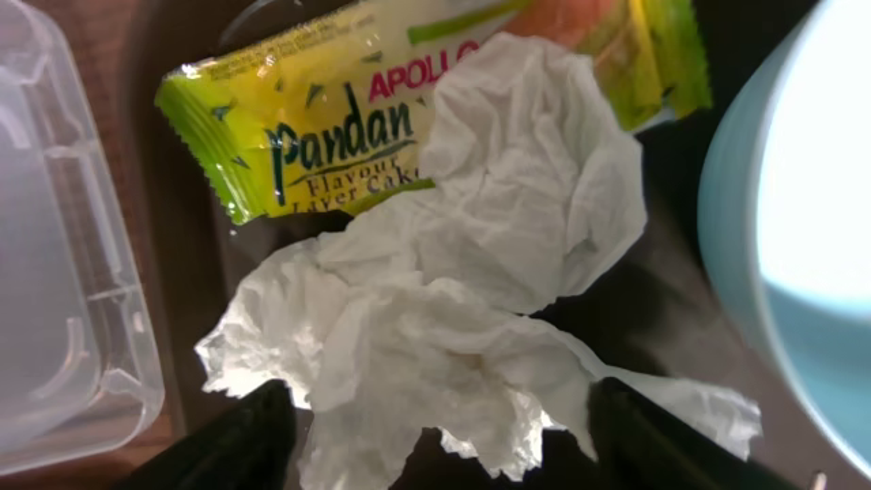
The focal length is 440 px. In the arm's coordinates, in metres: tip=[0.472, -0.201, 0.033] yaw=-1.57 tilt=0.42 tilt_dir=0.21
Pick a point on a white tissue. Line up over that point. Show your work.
White tissue: pixel (370, 317)
Going straight down, the gripper lands at: (436, 395)
Gap right in the picture ≈ -0.015 m
Gap up in the picture ≈ 0.017 m
Picture right, in the arm's axes = (cos(yaw), sin(yaw)) = (cos(-1.57), sin(-1.57)) = (0.001, -1.000)
Picture up, in the arm's axes = (-sin(yaw), cos(yaw)) = (1.000, 0.001)
Move = gap right * picture right + gap up * picture up = -0.015 * (0.001, -1.000) + 0.017 * (1.000, 0.001) = (0.017, 0.015) m
New position = tip + move = (0.472, -0.201) + (0.017, 0.015) = (0.489, -0.186) m
Length of the move = sqrt(0.017^2 + 0.015^2) = 0.023 m
Lined up before the move (within 0.02 m)? 0.023 >= 0.02, so no
